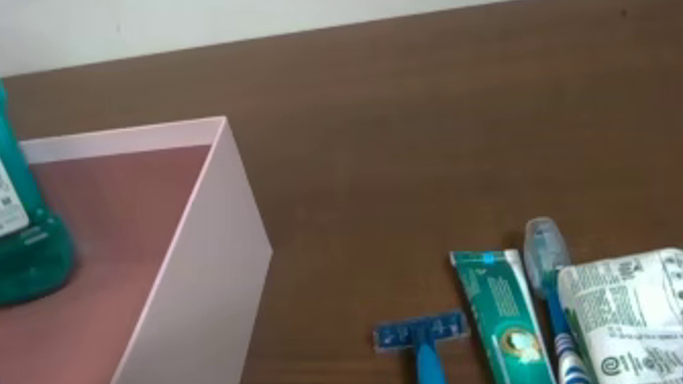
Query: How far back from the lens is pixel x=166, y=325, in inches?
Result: 9.6 in
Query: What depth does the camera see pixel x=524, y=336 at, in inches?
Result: 11.1 in
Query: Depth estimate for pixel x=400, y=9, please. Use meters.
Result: 0.607 m
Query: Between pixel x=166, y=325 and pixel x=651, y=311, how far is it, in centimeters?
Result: 18.5 cm
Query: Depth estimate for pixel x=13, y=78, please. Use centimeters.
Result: 69.2 cm
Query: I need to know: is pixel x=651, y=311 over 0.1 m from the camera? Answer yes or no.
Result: Yes
